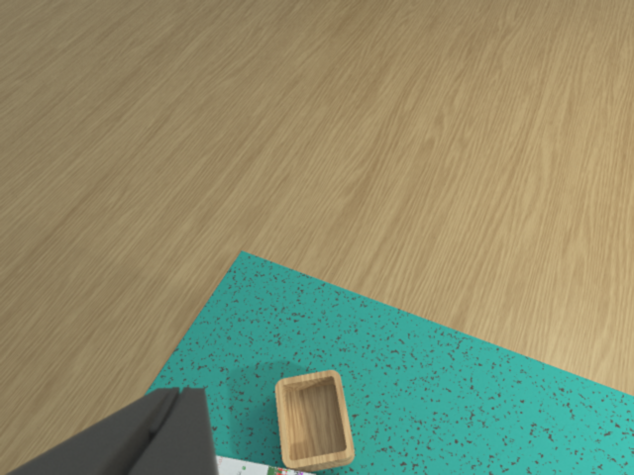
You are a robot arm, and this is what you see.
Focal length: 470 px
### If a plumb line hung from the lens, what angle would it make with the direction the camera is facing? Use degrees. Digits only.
36

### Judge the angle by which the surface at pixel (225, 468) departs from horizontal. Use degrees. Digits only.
0

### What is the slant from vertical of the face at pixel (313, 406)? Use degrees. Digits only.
90

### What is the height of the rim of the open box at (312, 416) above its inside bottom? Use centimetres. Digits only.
2

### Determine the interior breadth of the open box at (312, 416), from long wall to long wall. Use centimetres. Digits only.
5

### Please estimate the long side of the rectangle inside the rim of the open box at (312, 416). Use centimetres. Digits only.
6

